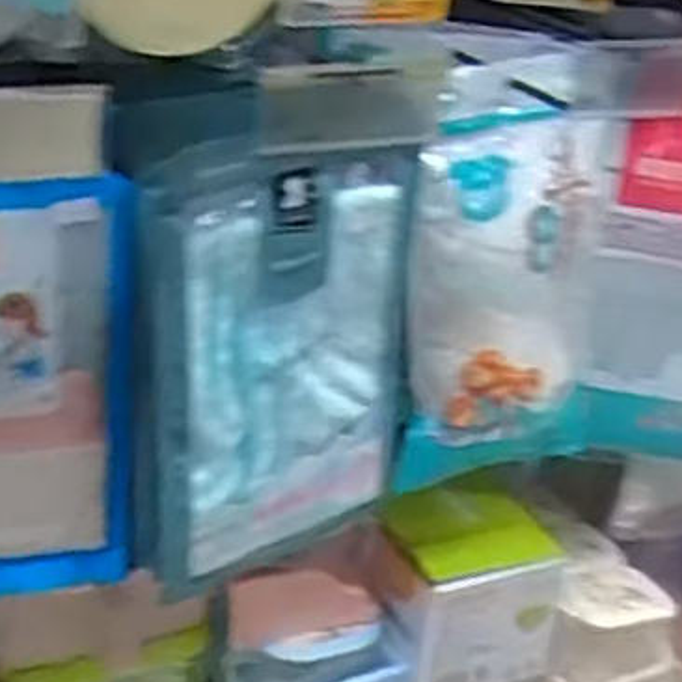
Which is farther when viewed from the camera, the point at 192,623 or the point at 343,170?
the point at 192,623

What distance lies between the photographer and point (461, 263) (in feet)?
2.42

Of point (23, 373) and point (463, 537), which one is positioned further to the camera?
point (463, 537)

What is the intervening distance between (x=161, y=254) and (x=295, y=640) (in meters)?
0.41

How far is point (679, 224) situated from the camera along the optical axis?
0.85 meters

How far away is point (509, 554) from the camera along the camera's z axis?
919mm

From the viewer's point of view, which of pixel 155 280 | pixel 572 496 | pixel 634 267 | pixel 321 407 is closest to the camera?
pixel 155 280

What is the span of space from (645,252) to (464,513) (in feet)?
0.84

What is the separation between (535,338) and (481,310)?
0.05m

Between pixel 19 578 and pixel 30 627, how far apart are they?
14.2cm

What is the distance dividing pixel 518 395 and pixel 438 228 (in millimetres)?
140

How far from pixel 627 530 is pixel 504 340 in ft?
1.29

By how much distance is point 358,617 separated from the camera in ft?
2.99

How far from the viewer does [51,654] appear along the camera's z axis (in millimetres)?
840

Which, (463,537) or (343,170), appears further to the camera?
(463,537)

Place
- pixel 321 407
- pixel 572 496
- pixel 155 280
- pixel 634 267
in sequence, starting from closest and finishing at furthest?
pixel 155 280 → pixel 321 407 → pixel 634 267 → pixel 572 496

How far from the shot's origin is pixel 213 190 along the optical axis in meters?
0.60

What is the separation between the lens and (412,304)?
2.421ft

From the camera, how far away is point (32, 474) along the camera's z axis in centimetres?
65.9

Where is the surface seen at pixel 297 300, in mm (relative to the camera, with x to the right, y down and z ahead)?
(-25, -23, 668)

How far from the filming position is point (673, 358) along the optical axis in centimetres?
89.6

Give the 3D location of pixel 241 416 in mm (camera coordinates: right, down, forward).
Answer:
(-57, 43, 665)

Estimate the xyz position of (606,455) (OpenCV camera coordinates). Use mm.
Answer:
(207, 89, 944)
